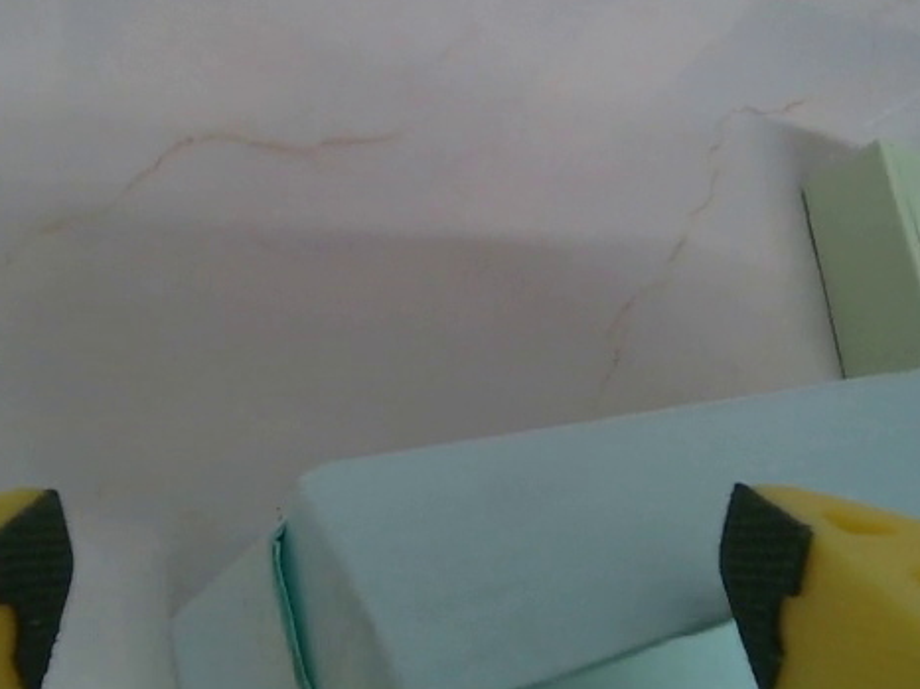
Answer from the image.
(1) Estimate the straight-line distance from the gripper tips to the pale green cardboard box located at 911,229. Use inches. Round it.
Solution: 11
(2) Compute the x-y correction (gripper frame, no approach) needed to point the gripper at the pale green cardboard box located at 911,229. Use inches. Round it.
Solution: right: 8 / down: 2
